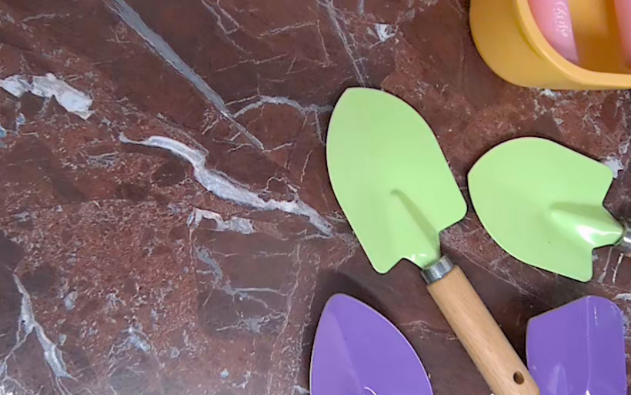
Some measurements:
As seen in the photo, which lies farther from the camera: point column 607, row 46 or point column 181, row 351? Point column 607, row 46 is farther.
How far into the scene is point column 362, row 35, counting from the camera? Roughly 30.7 centimetres.
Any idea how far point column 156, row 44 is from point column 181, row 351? About 15.6 centimetres.
